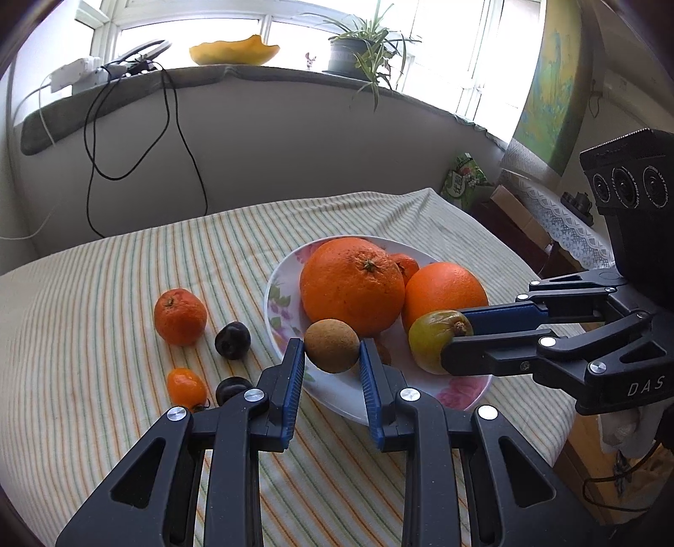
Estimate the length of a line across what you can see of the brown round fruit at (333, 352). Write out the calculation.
Physical size ≈ 2.6 cm
Edge pixels: (327, 319), (337, 373)
Apparent size = √((337 - 327)² + (373 - 319)²) = 55 px
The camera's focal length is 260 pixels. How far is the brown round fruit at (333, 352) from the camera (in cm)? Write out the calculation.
Distance = focal length · physical size / apparent size = 260 · 2.6 / 55 = 12.3 cm
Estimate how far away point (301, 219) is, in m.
0.31
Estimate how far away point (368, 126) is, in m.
0.53
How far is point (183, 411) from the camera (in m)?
0.06
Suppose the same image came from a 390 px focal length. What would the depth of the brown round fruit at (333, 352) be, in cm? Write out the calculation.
Distance = focal length · physical size / apparent size = 390 · 2.6 / 55 = 18.4 cm
